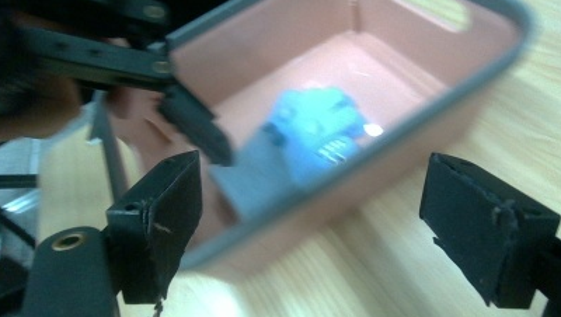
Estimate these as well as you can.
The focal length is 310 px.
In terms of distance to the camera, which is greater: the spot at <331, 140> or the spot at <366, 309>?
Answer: the spot at <331, 140>
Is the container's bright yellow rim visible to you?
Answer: The container's rim is visible, but it is grey, not bright yellow.
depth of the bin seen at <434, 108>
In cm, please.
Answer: 16 cm
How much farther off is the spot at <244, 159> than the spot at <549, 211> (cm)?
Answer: 18 cm
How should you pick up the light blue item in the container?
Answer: Gently, clear of the sides
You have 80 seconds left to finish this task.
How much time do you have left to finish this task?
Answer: You have 80 seconds left.
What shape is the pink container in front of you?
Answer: It is roughly rectangular with rounded corners.
